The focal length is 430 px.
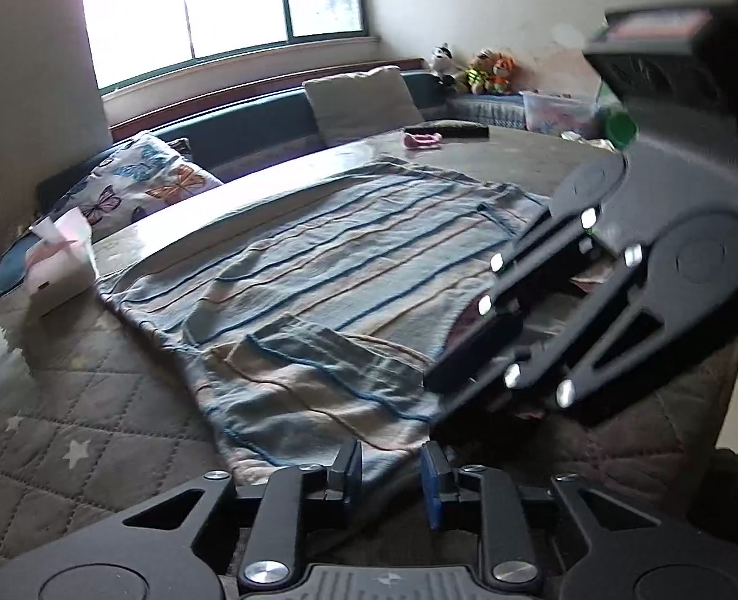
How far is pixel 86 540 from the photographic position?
5.5 cm

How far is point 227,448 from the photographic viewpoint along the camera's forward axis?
18.7 cm

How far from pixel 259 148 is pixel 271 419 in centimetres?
200.6

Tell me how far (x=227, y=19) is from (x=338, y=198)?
2.718m

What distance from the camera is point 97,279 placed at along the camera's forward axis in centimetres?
39.4

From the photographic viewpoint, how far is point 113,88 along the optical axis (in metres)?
2.060

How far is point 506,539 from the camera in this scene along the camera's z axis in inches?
2.70

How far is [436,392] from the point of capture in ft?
0.684

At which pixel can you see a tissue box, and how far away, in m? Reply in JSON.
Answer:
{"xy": [59, 264], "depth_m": 0.378}

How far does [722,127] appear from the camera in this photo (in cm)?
9.8

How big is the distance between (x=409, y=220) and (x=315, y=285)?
0.135m

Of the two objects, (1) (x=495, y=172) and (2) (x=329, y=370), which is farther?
(1) (x=495, y=172)

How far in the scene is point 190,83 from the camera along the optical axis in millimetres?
2254

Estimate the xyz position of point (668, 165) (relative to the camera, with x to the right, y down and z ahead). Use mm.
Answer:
(118, -58, 135)

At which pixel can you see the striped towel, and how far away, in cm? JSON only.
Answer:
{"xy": [332, 298], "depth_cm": 31.5}

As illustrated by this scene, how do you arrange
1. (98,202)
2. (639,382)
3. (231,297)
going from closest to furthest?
1. (639,382)
2. (231,297)
3. (98,202)

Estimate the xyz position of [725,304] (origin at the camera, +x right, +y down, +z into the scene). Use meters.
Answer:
(0.099, -0.002, 0.089)

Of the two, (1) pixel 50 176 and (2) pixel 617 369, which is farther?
(1) pixel 50 176

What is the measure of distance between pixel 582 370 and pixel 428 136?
0.688 metres
